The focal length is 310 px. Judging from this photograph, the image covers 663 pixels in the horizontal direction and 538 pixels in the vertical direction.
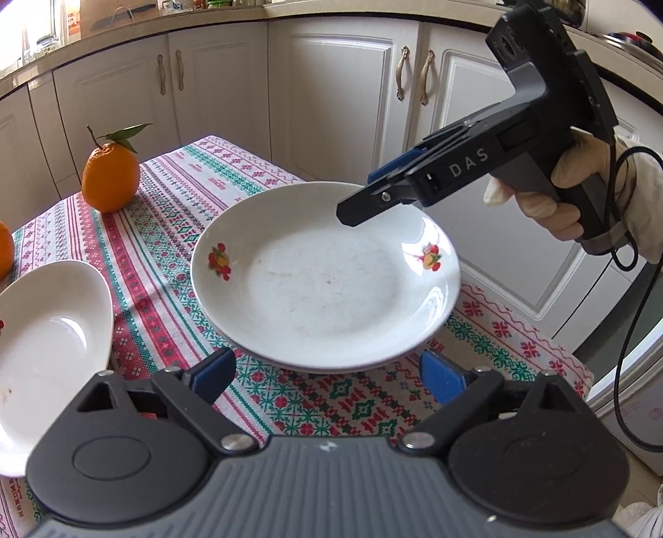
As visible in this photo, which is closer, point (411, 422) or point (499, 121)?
point (499, 121)

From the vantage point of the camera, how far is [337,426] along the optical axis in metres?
0.158

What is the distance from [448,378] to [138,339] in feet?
0.644

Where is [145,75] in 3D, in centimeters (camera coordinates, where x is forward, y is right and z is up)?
(67.9, -57.0, 63.2)

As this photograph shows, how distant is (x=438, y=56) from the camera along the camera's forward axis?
21.15 inches

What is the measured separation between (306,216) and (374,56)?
65.7cm

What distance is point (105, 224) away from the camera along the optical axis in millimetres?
285

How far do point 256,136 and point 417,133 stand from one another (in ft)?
2.284

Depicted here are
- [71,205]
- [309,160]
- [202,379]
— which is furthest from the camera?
[309,160]

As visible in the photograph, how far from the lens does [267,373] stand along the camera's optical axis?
179 mm

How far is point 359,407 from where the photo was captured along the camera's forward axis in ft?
0.545

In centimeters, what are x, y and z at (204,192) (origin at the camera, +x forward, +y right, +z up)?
(33.0, -14.4, 10.0)

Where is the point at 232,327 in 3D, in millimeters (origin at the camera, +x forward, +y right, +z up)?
(157, -51, -26)

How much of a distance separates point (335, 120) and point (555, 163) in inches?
33.49

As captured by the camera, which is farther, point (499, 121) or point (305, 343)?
point (305, 343)

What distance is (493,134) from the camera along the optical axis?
0.392 ft

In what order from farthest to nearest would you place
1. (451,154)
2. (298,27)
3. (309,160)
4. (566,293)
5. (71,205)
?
(309,160) > (298,27) > (566,293) > (71,205) > (451,154)

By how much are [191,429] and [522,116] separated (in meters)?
0.181

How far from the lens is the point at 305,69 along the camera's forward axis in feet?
2.758

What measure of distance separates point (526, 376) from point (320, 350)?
0.475ft

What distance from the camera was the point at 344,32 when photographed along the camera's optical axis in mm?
651

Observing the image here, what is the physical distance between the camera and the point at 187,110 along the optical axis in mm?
860

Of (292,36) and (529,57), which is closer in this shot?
(529,57)
